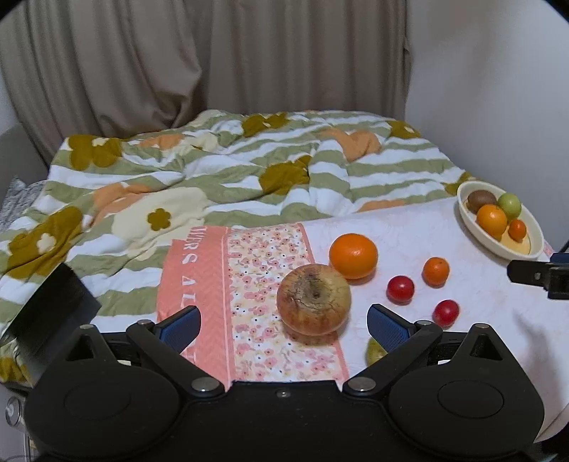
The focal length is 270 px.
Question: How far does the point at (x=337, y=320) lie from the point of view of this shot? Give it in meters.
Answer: 0.232 meters or so.

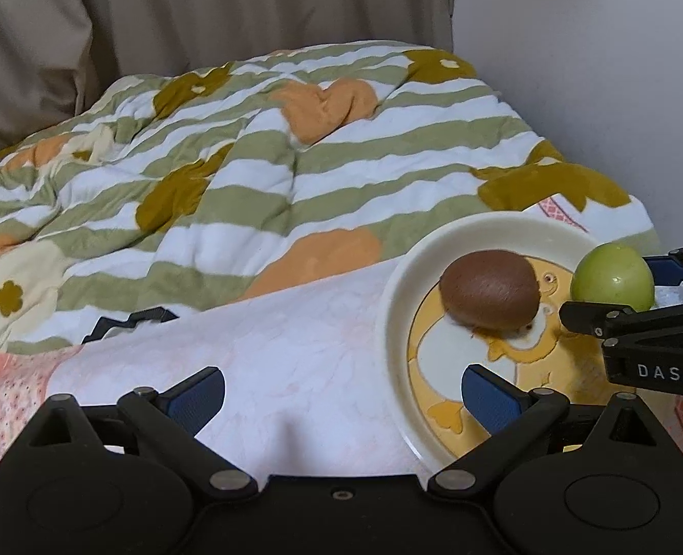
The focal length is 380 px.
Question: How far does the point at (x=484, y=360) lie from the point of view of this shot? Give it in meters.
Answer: 0.218 meters or so.

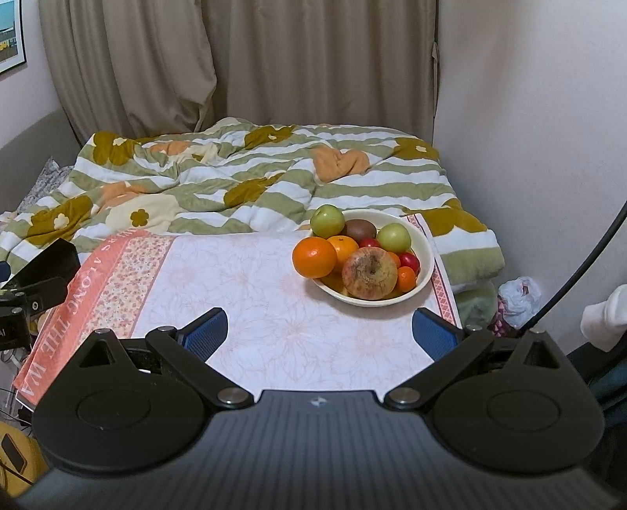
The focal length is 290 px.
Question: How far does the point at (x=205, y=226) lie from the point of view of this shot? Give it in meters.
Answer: 0.812 meters or so.

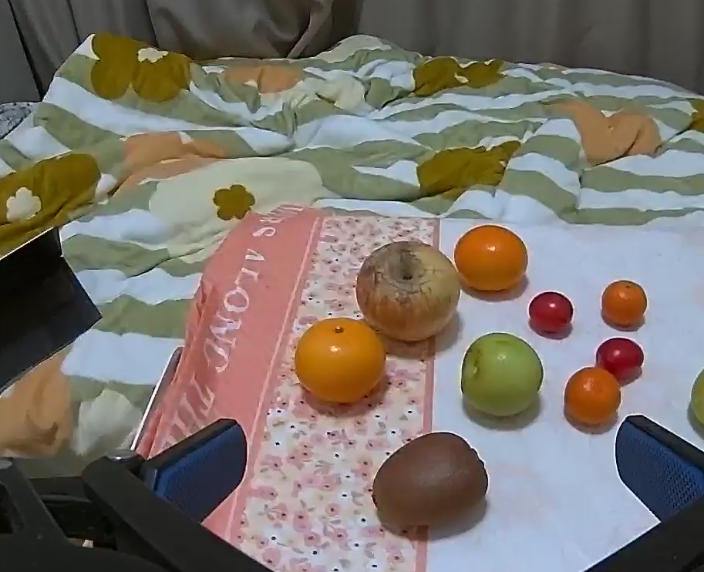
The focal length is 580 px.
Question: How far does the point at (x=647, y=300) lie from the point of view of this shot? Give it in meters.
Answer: 0.420 meters or so.

